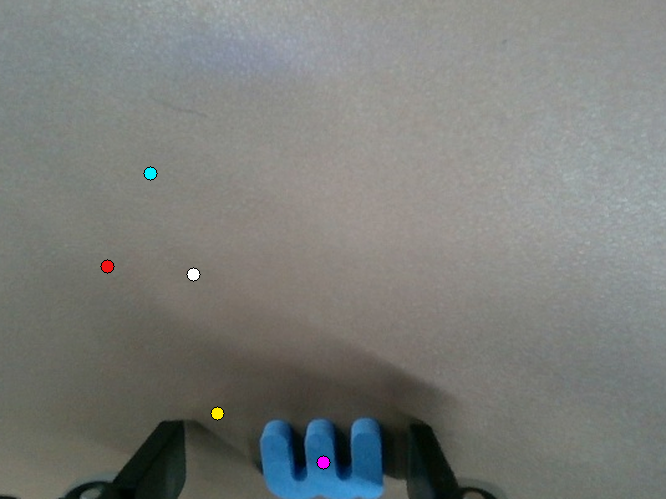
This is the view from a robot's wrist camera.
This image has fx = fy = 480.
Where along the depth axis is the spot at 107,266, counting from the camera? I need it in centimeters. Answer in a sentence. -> Its depth is about 13.8 cm.
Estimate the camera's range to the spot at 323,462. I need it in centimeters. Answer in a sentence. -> The camera is 14.1 cm from the spot at 323,462.
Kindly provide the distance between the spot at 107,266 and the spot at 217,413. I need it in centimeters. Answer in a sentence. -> That's roughly 5.5 cm.
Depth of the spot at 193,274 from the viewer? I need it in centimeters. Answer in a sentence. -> The spot at 193,274 sits about 13.7 cm away.
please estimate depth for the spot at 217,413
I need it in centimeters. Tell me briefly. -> Somewhere near 14.6 cm.
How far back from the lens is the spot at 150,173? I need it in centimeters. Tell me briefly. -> 13.2 cm from the camera.
